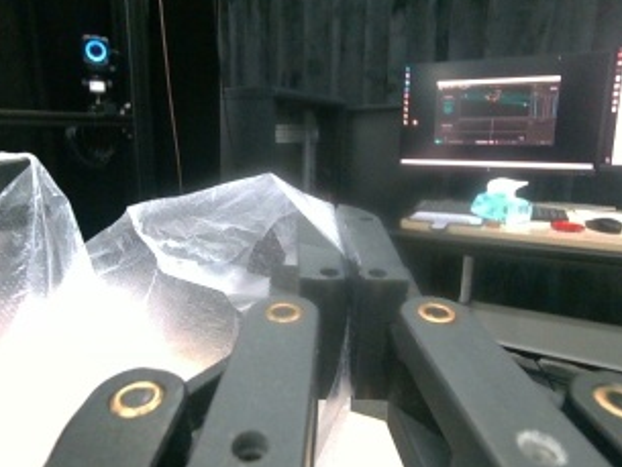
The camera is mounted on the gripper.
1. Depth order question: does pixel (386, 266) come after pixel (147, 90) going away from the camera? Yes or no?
No
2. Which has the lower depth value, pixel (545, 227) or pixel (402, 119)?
Pixel (545, 227)
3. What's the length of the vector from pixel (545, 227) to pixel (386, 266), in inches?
47.8 inches
